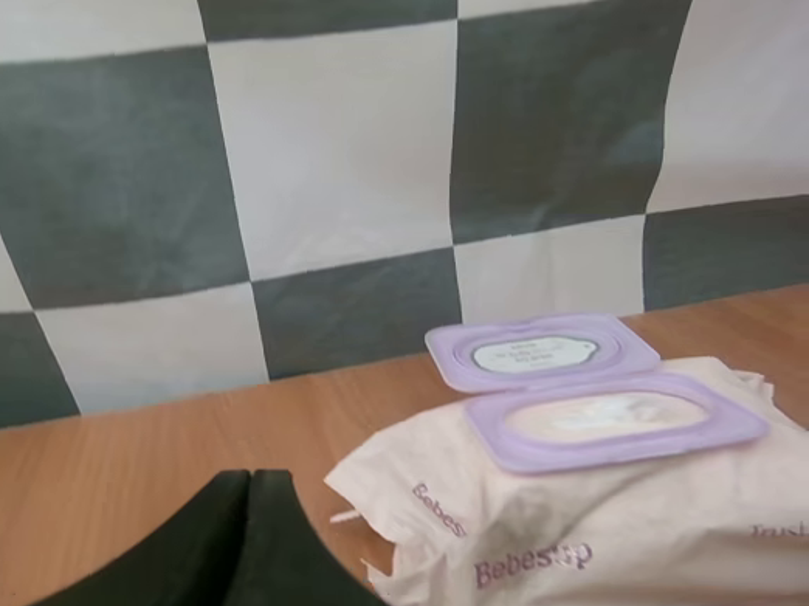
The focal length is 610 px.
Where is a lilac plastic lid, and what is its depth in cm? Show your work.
Pixel: (727, 425)
Endpoints: (483, 439), (735, 404)
Size in pixels = √((735 − 483)² + (439 − 404)²) = 254 px
Actual size ≈ 10.6 cm
Distance = focal length × actual size ÷ size in pixels = 610 × 10.6 ÷ 254 = 25.5 cm
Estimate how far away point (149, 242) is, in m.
0.413
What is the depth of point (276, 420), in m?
0.416
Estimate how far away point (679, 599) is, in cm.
22.9
